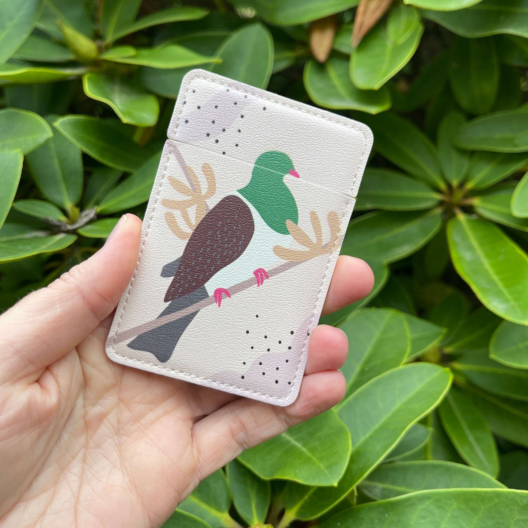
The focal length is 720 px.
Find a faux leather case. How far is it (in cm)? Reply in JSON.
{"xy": [238, 238], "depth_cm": 26.5}
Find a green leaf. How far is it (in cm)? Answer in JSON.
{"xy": [373, 429], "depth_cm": 26.8}
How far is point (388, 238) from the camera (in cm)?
31.1
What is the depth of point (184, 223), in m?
0.263
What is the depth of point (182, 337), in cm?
26.2
